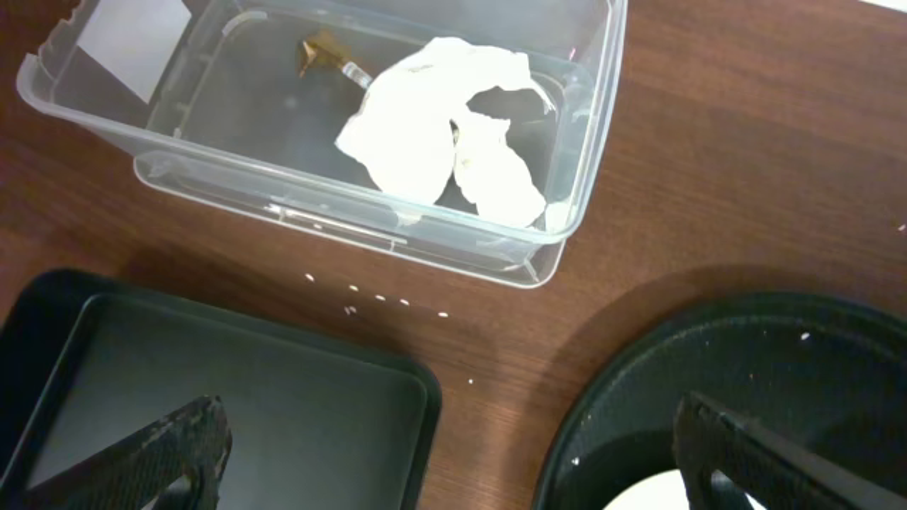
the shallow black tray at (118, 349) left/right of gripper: Left
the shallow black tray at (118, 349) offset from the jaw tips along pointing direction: 18cm
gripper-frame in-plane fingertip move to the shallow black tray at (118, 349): Left 23cm, down 13cm
